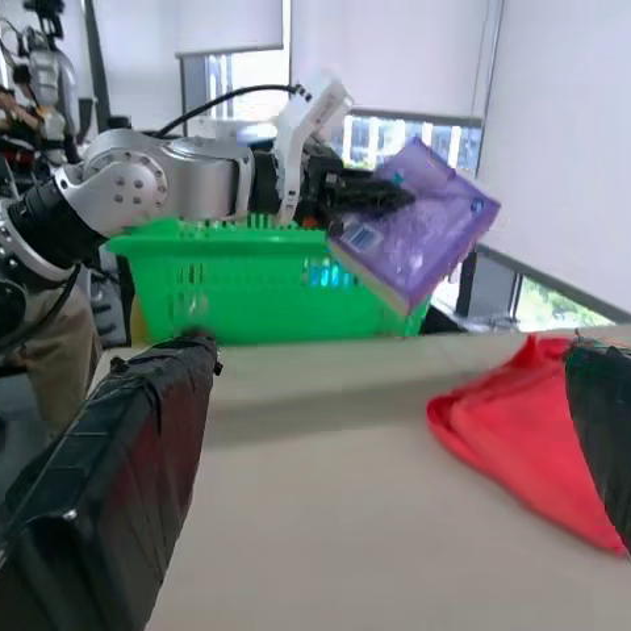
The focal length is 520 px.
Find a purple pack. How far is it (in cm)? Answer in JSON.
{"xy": [420, 221], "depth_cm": 42.9}
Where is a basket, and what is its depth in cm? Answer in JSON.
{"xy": [237, 278], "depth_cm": 58.6}
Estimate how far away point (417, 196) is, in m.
0.43
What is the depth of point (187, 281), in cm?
58.0
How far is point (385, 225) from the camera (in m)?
0.42
